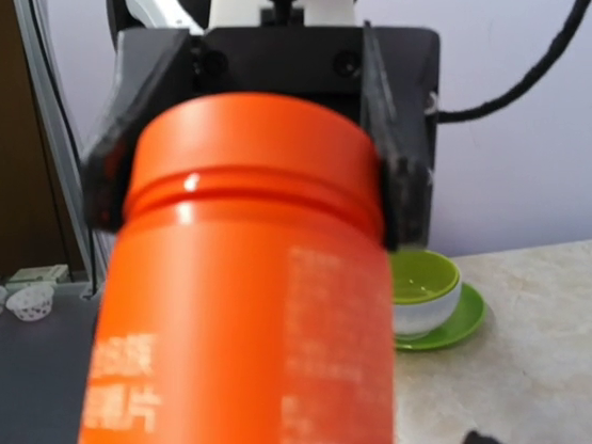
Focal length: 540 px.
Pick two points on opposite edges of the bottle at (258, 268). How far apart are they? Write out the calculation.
Actual span: about 4.7 cm
Opposite edges: (109, 268), (388, 268)
Span in the image = 388 - 109 = 279 px
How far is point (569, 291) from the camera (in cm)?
58.5
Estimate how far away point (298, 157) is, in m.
0.085
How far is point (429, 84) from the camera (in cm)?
12.0
